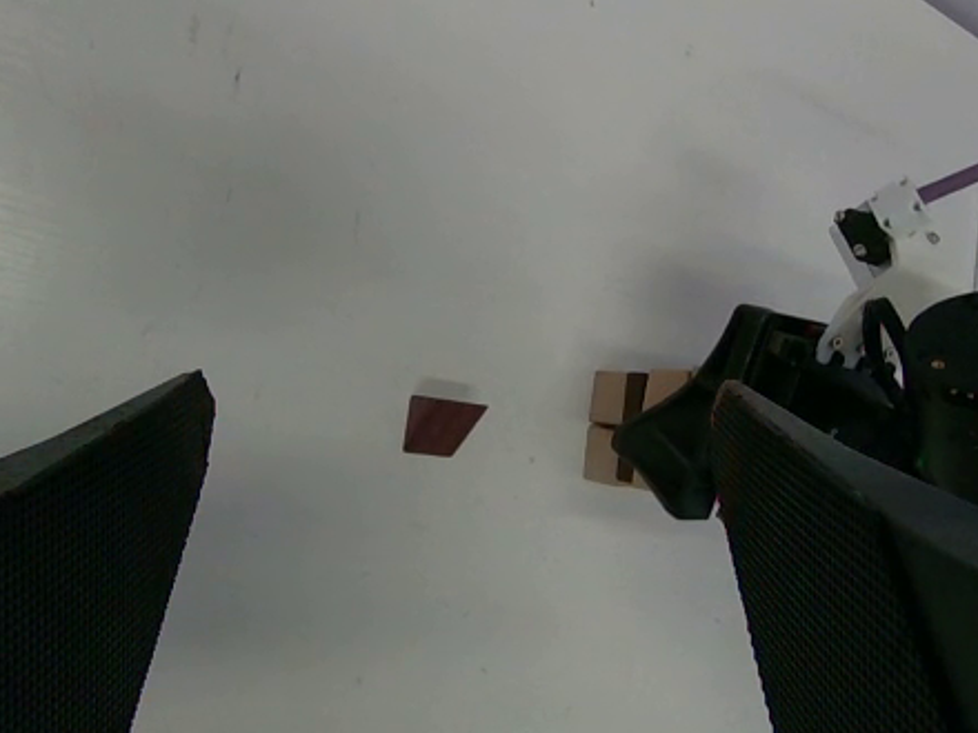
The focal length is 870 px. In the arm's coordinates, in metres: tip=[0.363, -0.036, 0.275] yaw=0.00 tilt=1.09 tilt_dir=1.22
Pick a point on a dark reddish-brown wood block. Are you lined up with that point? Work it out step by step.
Dark reddish-brown wood block: at (441, 423)
Spot straight below the gripper: (140, 379)
Gap right in the picture ≈ 0.145 m
Gap up in the picture ≈ -0.020 m
Picture right, in the arm's axes = (cos(yaw), sin(yaw)) = (cos(0.00), sin(0.00)) = (1.000, 0.000)
Picture up, in the arm's axes = (-sin(yaw), cos(yaw)) = (0.000, 1.000)
Move = gap right × picture right + gap up × picture up = 0.145 × (1.000, 0.000) + (-0.020) × (0.000, 1.000) = (0.145, -0.020) m
Goal = tip + move = (0.363, -0.036) + (0.145, -0.020) = (0.508, -0.056) m
Length of the move = √(0.145² + (-0.020)²) = 0.146 m
Lined up (within 0.02 m)? 0.146 ≥ 0.02, so no
